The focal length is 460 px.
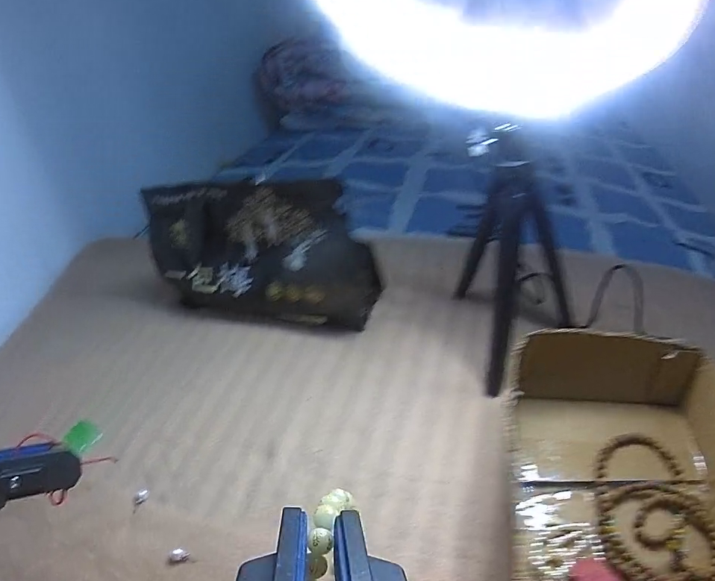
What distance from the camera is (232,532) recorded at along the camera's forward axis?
0.27 m

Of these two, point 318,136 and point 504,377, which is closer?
point 504,377

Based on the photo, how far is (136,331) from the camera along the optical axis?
1.537 feet

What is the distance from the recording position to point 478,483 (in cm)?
28.3

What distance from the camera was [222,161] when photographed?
1014 millimetres

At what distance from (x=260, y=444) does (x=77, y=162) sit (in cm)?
58.1

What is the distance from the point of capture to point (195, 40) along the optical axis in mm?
863

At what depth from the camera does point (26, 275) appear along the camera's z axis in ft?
1.79

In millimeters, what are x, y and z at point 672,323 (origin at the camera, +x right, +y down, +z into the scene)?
(337, 12, 408)

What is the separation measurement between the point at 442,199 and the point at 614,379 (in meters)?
0.44

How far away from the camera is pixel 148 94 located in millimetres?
756

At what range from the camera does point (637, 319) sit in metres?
0.41

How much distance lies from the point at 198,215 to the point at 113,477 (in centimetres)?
25.9

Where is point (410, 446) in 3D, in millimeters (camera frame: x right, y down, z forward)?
(40, 111, 315)

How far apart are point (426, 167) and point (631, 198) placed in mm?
379

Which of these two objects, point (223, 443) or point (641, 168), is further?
point (641, 168)

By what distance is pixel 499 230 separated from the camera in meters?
0.34

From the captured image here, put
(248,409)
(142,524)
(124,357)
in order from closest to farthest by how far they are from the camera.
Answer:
(142,524), (248,409), (124,357)

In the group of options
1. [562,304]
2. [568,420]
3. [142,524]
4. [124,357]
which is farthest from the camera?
[124,357]

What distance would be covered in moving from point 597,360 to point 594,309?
0.14 m

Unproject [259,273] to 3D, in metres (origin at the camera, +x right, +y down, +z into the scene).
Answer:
(-0.092, -0.018, 0.429)

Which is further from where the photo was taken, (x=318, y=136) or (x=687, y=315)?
(x=318, y=136)

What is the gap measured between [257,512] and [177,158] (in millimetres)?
783
